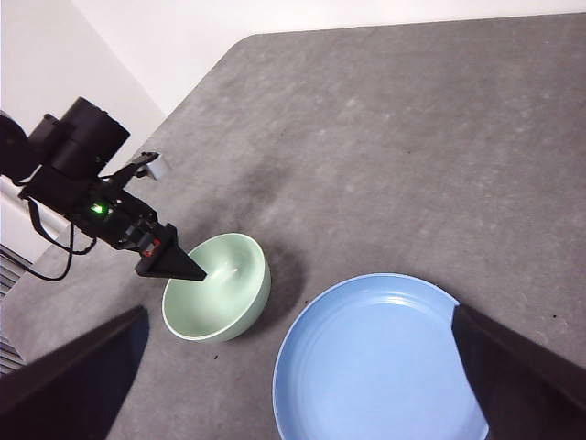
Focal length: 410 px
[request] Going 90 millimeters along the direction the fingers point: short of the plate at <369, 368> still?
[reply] yes
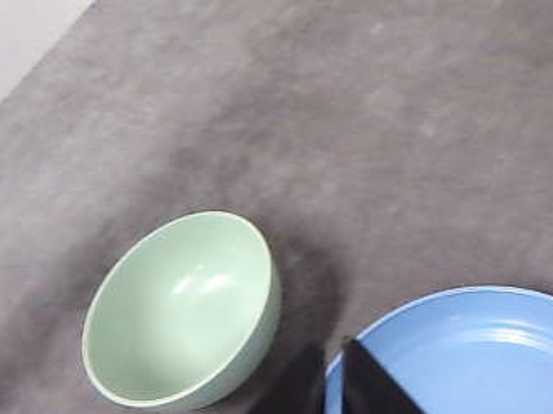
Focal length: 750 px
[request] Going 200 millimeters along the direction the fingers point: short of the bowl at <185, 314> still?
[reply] yes
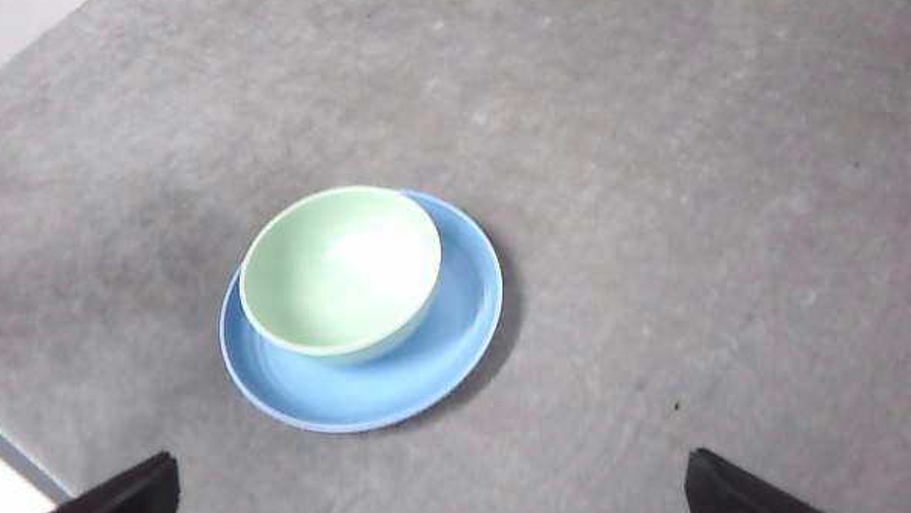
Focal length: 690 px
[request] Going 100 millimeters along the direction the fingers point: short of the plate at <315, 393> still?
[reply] yes
